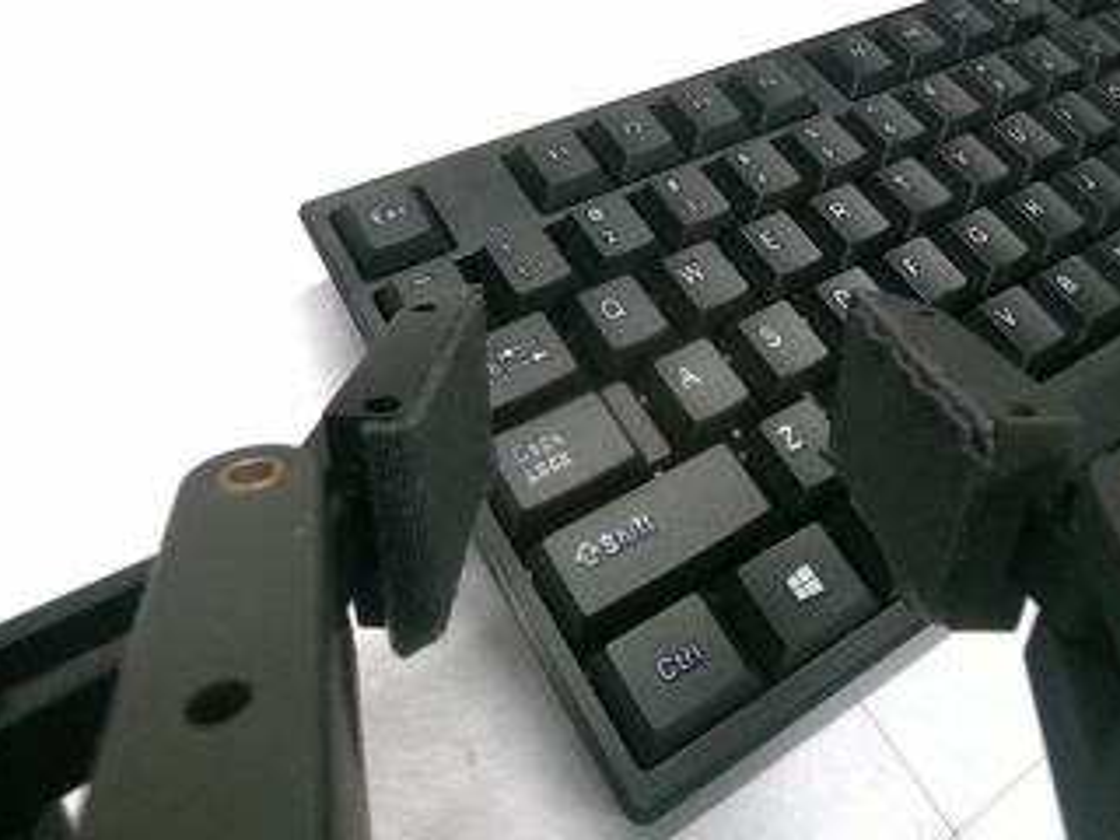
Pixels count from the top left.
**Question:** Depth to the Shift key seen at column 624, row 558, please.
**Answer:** 11.8 centimetres

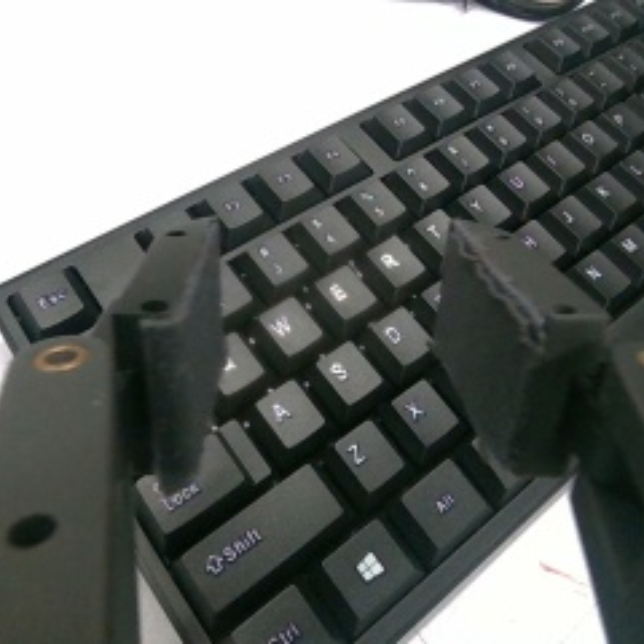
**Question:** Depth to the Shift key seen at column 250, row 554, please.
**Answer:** 12.7 centimetres

